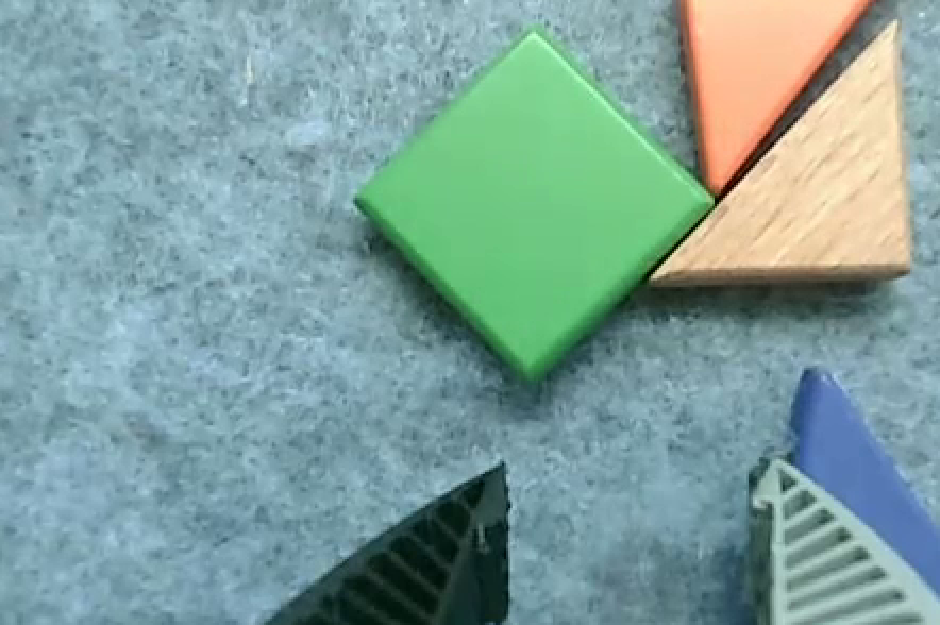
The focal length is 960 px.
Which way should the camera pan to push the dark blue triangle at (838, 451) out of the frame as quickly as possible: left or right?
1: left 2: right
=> 1
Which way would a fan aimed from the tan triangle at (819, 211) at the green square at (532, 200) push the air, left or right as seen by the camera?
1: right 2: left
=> 2
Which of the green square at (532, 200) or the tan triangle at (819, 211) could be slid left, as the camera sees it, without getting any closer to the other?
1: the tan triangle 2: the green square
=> 2
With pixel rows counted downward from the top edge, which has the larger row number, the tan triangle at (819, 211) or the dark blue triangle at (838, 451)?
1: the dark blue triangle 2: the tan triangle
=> 1
